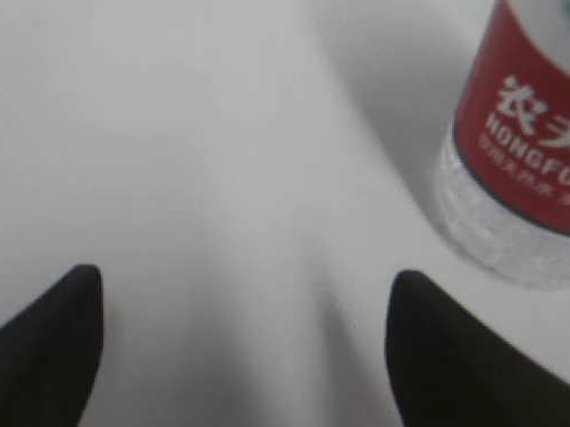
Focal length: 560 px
By how much, and which way, is the bottle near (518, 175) off to the side of the gripper? A rough figure will do. Spell it out.
Answer:
Right seven centimetres.
